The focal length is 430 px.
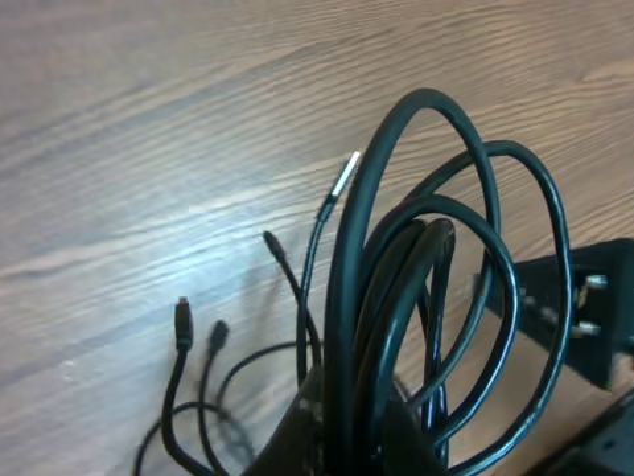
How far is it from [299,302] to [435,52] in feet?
1.064

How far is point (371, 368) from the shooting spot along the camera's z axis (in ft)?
0.264

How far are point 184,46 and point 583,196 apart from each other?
1.555 feet

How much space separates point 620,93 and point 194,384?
0.635m

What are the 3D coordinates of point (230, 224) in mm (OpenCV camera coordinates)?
(-75, -12, 388)

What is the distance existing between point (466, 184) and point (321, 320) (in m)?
0.218

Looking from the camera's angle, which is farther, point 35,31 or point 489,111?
point 489,111

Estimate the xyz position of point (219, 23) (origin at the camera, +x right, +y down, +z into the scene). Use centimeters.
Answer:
(-9.2, -20.7, 42.3)

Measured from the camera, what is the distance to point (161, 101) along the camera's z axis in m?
0.395

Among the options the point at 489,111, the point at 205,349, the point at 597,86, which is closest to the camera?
the point at 205,349

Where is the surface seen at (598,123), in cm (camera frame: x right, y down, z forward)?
(37.1, -15.1, 52.7)

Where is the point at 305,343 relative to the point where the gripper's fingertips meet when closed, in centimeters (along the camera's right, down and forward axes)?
(-1.8, 5.9, 28.9)

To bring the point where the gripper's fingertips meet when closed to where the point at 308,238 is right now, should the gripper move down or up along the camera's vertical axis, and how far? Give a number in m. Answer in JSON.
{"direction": "up", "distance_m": 0.033}

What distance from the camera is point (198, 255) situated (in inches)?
14.85

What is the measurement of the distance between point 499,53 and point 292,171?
0.311 meters

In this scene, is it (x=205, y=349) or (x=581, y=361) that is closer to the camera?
(x=581, y=361)

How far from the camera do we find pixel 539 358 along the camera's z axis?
43.8 cm

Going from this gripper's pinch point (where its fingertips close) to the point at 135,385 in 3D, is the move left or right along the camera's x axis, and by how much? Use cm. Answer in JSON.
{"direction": "left", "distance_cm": 14.9}

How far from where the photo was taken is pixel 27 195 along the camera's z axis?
1.165ft

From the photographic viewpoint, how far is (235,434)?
357 mm

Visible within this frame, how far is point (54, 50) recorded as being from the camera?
381mm

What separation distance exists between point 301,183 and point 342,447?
34.9 centimetres

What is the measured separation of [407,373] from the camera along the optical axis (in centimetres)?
40.2

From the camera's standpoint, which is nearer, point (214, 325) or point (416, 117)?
point (214, 325)

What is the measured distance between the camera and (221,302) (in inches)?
14.73

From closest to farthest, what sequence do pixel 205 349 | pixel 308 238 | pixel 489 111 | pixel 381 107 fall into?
pixel 205 349 → pixel 308 238 → pixel 381 107 → pixel 489 111

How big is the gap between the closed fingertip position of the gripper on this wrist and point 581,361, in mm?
150
